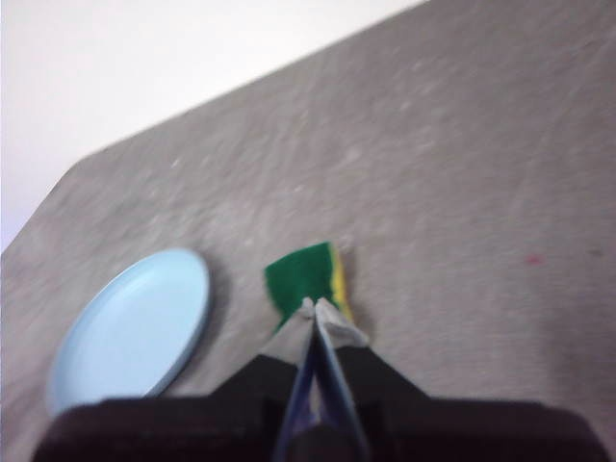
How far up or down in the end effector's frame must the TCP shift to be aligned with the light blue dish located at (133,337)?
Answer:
down: 7.8 inches
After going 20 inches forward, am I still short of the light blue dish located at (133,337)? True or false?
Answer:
false
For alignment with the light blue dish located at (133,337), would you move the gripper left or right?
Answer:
left
